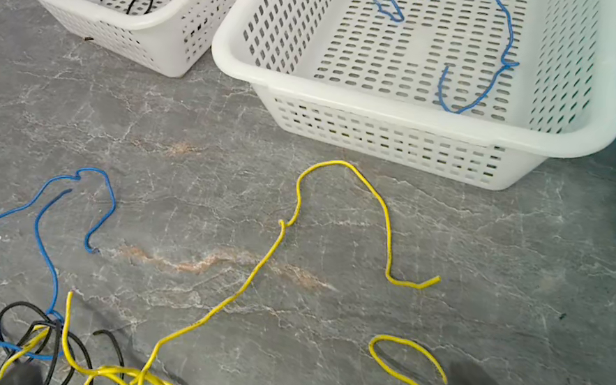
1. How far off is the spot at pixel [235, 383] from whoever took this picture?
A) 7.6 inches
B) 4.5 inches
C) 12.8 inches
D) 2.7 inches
C
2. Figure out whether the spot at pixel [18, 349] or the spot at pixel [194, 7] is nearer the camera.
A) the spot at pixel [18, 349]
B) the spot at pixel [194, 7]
A
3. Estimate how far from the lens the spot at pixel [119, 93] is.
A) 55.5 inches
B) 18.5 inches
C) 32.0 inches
B
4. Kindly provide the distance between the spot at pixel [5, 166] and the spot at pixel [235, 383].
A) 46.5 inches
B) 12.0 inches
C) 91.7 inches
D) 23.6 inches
B
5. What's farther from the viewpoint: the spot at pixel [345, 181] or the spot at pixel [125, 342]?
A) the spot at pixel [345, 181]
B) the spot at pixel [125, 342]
A
